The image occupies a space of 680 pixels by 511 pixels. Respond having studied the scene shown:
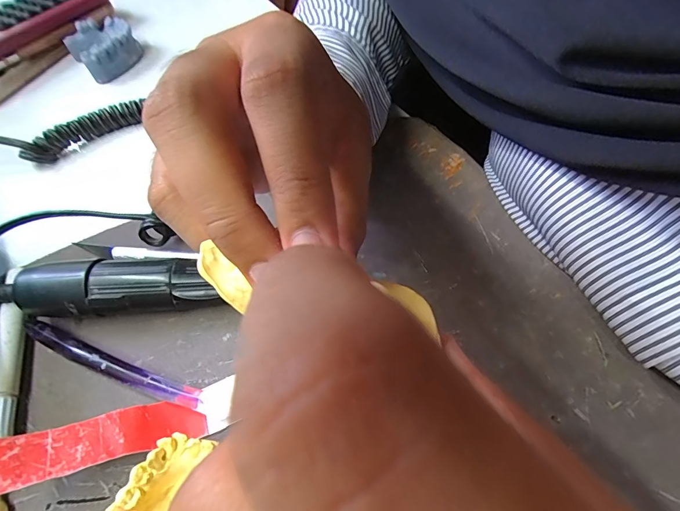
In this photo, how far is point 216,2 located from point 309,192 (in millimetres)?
535

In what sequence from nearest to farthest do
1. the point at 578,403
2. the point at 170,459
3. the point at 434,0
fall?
the point at 170,459
the point at 578,403
the point at 434,0

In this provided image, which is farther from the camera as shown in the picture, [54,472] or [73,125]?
[73,125]

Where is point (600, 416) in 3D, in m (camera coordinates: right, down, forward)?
(0.109, 0.067, 0.161)

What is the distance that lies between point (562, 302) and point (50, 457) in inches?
9.10

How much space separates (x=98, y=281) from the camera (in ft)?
0.591

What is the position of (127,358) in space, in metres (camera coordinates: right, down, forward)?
(-0.103, 0.050, 0.186)

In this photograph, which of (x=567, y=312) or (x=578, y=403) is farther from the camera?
(x=567, y=312)

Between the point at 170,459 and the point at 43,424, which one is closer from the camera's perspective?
the point at 170,459

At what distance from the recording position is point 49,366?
183 mm

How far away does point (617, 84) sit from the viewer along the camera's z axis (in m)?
0.125

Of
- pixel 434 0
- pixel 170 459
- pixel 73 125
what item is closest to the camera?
pixel 170 459

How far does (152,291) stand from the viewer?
181mm

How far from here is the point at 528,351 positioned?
178 mm

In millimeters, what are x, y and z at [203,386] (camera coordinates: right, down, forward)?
(-63, 60, 177)

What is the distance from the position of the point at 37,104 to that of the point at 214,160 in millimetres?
348

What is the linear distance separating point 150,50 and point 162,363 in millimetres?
310

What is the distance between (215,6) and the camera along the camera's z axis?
1.614ft

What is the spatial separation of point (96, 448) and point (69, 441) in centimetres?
1.1

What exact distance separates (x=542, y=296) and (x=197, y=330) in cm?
17.5

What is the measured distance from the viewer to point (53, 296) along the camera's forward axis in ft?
0.602

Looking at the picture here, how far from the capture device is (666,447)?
6.07 inches

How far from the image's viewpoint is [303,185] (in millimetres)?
84
